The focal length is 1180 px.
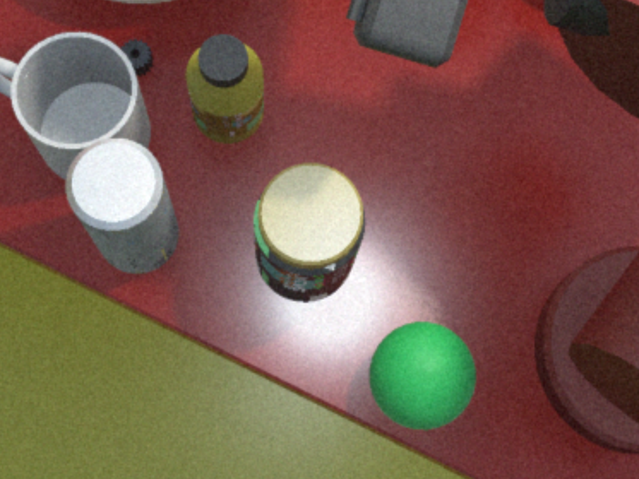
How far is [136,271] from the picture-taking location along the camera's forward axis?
764mm

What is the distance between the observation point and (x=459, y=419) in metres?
0.765

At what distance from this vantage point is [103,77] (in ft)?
2.590

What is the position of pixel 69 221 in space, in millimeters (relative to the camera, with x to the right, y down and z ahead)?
(-165, -12, 783)

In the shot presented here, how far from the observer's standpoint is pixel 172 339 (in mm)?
1380

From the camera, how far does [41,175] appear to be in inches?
31.06

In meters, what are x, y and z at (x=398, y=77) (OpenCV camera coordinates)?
(0.055, -0.113, 0.815)

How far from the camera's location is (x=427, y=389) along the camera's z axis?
704 mm

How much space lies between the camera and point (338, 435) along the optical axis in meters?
1.364

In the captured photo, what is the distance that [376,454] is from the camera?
1.361 m

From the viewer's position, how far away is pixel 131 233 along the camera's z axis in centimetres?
66.4

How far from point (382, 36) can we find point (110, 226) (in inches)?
7.87

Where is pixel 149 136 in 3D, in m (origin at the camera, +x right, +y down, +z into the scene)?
(-0.114, -0.070, 0.795)
